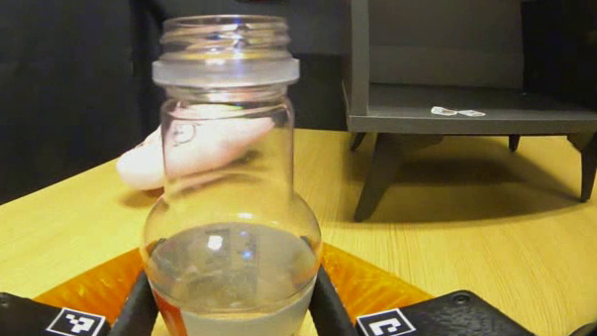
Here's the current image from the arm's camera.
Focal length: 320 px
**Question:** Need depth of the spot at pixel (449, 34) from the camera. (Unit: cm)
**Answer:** 41.0 cm

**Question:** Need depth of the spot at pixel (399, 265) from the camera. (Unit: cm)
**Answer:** 26.4 cm

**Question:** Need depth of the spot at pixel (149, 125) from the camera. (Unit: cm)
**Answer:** 80.4 cm

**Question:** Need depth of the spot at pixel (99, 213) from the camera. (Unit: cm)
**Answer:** 30.0 cm

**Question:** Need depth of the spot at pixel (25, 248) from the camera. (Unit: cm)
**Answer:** 21.2 cm

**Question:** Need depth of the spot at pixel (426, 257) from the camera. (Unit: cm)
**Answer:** 27.2 cm

